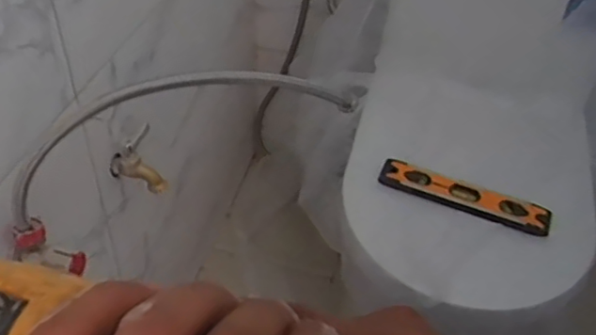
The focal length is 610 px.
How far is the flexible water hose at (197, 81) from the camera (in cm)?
58.8
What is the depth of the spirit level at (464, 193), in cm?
80.9
